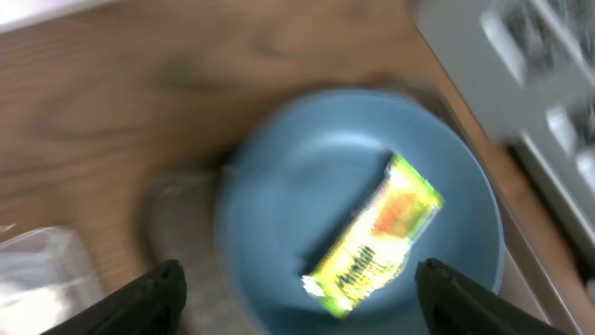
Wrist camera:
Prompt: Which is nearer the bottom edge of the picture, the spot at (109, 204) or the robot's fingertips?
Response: The robot's fingertips

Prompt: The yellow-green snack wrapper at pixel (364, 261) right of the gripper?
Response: Yes

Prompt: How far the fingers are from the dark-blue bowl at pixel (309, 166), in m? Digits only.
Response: 0.175

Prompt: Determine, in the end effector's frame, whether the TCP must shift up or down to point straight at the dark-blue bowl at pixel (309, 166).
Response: down

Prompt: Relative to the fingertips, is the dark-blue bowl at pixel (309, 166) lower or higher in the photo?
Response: Higher

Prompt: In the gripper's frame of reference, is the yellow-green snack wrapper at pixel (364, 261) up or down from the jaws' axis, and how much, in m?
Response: 0.095 down

